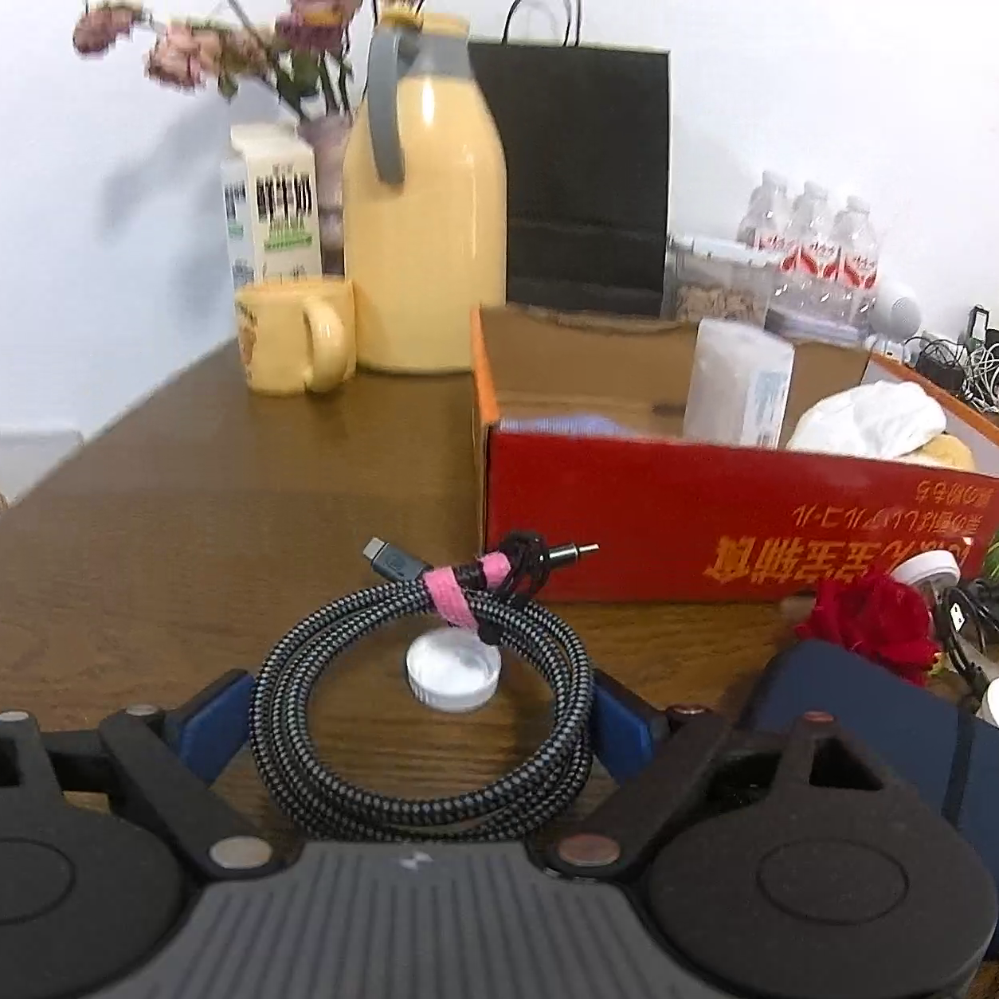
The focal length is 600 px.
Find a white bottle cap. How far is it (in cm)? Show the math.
Location: (454, 670)
Endpoints: (406, 669), (499, 669)
Size in the image = 499 - 406 = 93 px
Real size ≈ 3.0 cm
Distance = focal length × real size / size in the image = 600 × 3.0 / 93 = 19.4 cm
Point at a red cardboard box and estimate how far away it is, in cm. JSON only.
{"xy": [582, 455], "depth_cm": 18.8}
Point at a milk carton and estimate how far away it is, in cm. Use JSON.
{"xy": [268, 174], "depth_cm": 47.4}
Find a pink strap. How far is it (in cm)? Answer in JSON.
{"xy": [441, 580], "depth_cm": 16.9}
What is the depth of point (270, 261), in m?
0.52
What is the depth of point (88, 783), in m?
0.08
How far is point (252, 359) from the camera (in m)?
0.45
